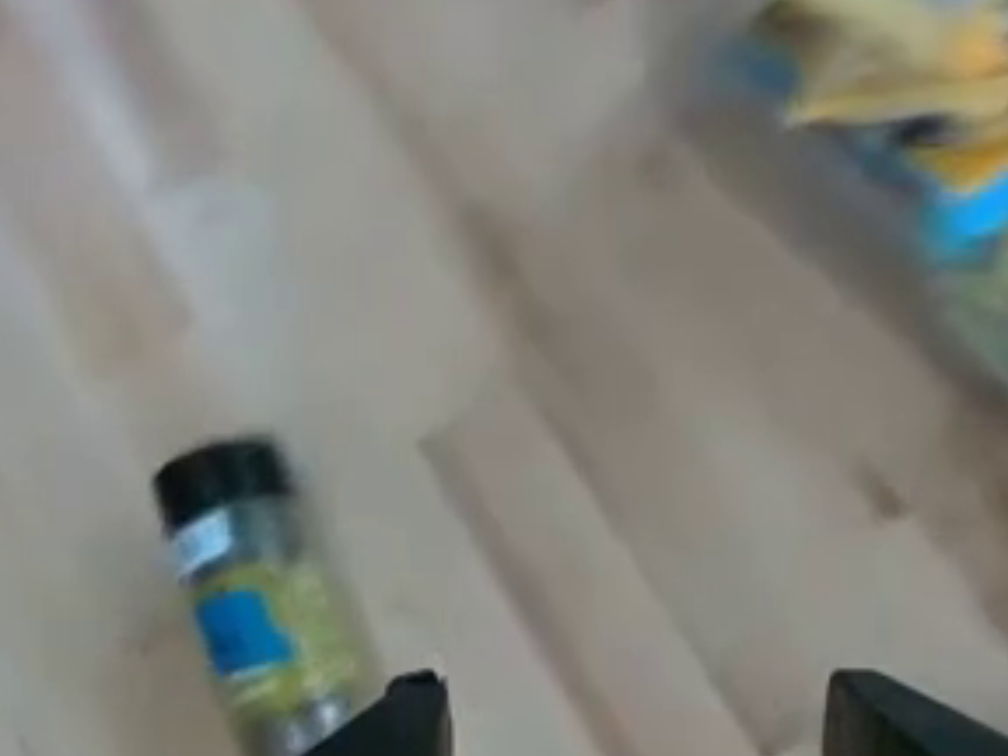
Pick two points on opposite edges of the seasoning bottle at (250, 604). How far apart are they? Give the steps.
Actual span ≈ 4.0 cm
Endpoints: (198, 624), (323, 578)
Span in the image = √((323 − 198)² + (624 − 578)²) = 133 px
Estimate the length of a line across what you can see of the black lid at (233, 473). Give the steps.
Actual span ≈ 4.1 cm
Endpoints: (155, 496), (282, 459)
Span in the image = √((282 − 155)² + (496 − 459)²) = 132 px
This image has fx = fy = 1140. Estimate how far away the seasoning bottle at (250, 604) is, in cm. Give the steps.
Depth = focal length × actual span / span in the image = 1140 × 4.0 / 133 = 34.3 cm
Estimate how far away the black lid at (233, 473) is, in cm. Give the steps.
Depth = focal length × actual span / span in the image = 1140 × 4.1 / 132 = 35.4 cm
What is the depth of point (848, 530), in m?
0.384
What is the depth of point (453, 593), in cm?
38.6
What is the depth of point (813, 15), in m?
0.310
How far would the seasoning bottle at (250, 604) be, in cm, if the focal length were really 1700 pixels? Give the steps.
Depth = focal length × actual span / span in the image = 1700 × 4.0 / 133 = 51.1 cm
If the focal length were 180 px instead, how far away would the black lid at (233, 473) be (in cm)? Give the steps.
Depth = focal length × actual span / span in the image = 180 × 4.1 / 132 = 5.6 cm
